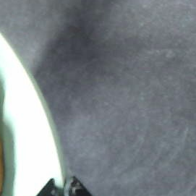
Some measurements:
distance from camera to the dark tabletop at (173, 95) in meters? 0.276m
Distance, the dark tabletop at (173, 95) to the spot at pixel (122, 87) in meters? 0.044m
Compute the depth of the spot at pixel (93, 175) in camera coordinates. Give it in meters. 0.282m
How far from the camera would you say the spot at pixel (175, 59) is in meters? 0.283m
